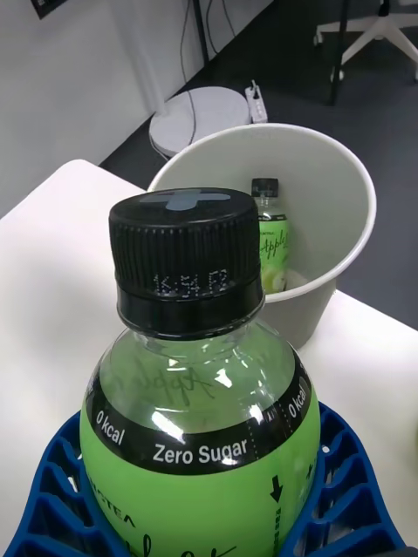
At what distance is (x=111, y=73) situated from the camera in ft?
5.419

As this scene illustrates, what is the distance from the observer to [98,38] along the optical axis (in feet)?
5.000

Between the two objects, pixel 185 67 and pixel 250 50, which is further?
pixel 250 50

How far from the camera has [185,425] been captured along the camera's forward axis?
0.272 feet

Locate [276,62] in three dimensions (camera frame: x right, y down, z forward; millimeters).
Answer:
(406, -1310, 2071)

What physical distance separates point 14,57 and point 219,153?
1392 mm

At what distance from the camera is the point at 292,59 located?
205.6 cm

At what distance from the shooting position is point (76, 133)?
164.9 centimetres

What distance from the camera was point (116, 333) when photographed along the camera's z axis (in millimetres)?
524

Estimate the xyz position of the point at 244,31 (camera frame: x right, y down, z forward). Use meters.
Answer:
(0.241, -1.670, 2.311)

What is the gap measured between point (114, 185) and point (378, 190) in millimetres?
1197

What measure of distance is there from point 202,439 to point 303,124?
1.921m

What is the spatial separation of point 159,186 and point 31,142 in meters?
1.456

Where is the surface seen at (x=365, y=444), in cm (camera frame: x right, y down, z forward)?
(18.0, 19.2, 39.1)

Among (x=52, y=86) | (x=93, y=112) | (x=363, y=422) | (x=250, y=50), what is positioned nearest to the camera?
(x=363, y=422)

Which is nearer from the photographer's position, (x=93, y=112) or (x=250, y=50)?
(x=93, y=112)

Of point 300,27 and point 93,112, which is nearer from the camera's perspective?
point 93,112

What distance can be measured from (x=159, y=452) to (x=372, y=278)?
132.5 cm

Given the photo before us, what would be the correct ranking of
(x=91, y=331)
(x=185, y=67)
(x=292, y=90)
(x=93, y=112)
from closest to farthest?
(x=91, y=331), (x=93, y=112), (x=292, y=90), (x=185, y=67)

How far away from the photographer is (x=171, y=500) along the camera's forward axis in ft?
0.262

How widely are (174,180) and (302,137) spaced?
0.448ft

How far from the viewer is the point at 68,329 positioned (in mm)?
544

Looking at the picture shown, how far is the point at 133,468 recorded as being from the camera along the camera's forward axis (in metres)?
0.082
